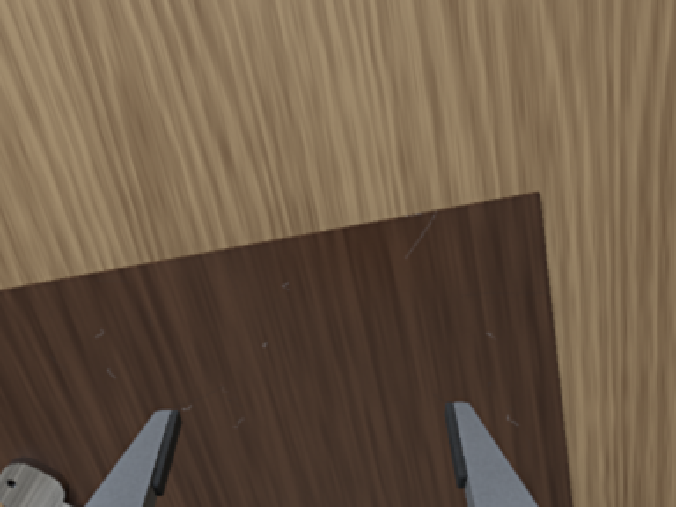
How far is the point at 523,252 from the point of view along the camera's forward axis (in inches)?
7.36

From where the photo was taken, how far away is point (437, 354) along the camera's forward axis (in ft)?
0.67

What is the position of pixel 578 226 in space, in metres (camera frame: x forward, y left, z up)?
(0.184, -0.075, 0.009)

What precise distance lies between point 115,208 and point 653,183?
0.17 meters

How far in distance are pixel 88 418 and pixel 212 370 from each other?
0.05 meters

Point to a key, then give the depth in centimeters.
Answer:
(34, 490), 23.4 centimeters

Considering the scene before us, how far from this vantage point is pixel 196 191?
190mm

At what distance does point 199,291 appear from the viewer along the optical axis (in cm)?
20.1

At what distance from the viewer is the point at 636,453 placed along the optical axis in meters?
0.21

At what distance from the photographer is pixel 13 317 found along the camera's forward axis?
211 millimetres

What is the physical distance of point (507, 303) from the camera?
0.19m

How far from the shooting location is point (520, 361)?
0.20m

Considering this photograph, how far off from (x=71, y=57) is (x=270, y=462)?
154mm

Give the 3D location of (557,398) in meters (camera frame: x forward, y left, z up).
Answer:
(0.205, -0.076, -0.051)
